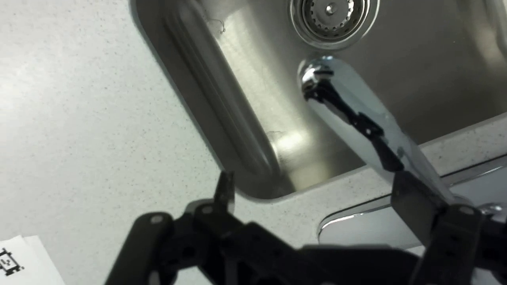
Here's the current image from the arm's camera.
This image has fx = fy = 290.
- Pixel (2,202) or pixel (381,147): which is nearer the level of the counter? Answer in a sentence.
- Pixel (2,202) is lower.
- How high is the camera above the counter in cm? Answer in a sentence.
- It's 28.0 centimetres up.
